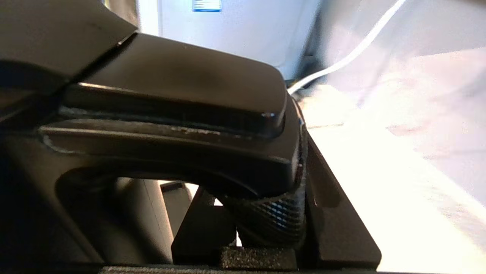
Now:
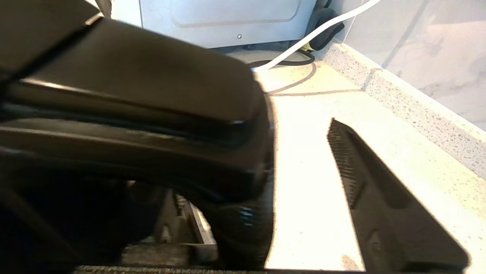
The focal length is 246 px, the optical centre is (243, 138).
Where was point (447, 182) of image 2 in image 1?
[399, 204]
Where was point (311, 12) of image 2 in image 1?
[300, 59]
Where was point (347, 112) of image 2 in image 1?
[325, 144]
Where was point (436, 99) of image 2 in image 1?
[396, 136]
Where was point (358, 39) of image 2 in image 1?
[338, 79]
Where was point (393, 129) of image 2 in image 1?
[362, 159]
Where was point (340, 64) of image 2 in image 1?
[323, 102]
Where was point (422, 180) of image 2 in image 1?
[378, 203]
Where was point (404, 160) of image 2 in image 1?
[367, 186]
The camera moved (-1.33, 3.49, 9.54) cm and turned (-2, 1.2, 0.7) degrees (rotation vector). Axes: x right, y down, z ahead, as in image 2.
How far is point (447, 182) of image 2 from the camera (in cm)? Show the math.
In image 1: (399, 204)
Lens distortion: small
Without the rotation = (399, 204) rotated by (2, -1.2, -0.7) degrees = (391, 192)
Parallax in x = 391 - 447 = -56 px
Pixels from centre = 391 - 243 = 148 px
Depth = (focal length * move right - pixels from centre * move ahead) / parallax = (246 * (-1.33) - 148 * 9.54) / (-56) = (-327.18 - 1411.92) / (-56) = -1739.1 / (-56) = 31.1 cm
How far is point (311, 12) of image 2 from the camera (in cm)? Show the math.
In image 1: (300, 59)
Lens distortion: small
Without the rotation = (300, 59) rotated by (2, -1.2, -0.7) degrees = (294, 49)
Parallax in y = 49 - 12 = 37 px
Pixels from centre = 49 - 138 = -89 px
Depth = (focal length * move down - pixels from centre * move ahead) / parallax = (246 * 3.49 - (-89) * 9.54) / 37 = (858.54 - (-849.06)) / 37 = 1707.6 / 37 = 46.2 cm
